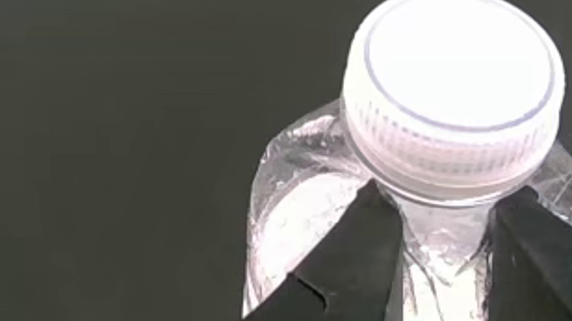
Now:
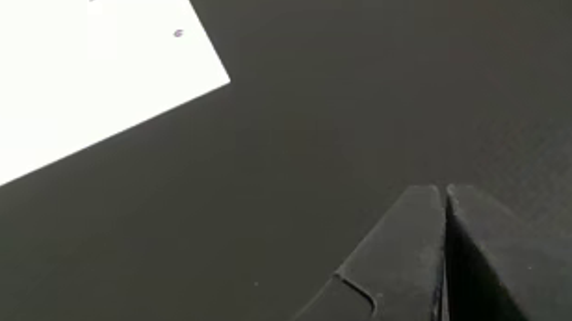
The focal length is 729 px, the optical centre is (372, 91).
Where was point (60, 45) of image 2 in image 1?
out of view
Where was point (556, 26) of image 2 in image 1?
out of view
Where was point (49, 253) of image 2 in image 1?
out of view
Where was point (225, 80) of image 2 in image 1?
out of view
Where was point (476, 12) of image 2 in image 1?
out of view
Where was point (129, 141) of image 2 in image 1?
out of view
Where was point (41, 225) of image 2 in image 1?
out of view
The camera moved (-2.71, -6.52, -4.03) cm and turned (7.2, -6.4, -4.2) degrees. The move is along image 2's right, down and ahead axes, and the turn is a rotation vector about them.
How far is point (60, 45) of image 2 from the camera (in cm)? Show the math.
Same point in image 1: out of view, so can't triangulate
Estimated depth ~ 58.9 cm
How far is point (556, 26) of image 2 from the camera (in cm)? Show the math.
Same point in image 1: out of view, so can't triangulate
Estimated depth ~ 54.0 cm
